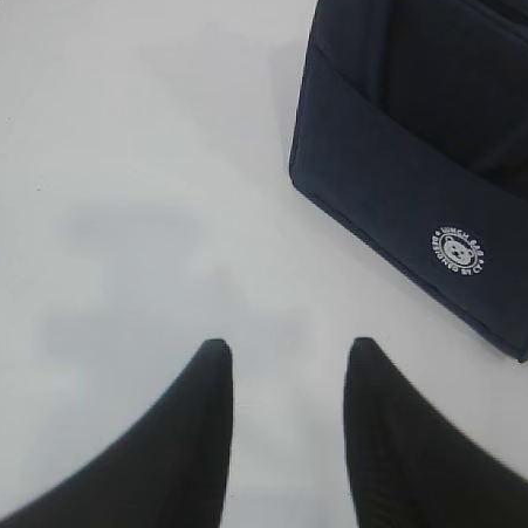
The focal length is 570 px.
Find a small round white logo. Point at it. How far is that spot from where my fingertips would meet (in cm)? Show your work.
Where the fingertips would meet: pixel (290, 397), depth ≈ 12.0 cm
Small round white logo: pixel (458, 252), depth ≈ 33.0 cm
Ahead = object depth - fingertip depth = 33.0 - 12.0 = 21.0 cm
Right of the fingertips ≈ 10.1 cm
Down from the fingertips ≈ -2.1 cm
Distance = √(ahead² + right² + down²) = √(21.0² + 10.1² + (-2.1)²) = 23.4 cm
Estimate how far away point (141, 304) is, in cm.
36.2
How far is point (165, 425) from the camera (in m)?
0.08
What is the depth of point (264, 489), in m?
0.30
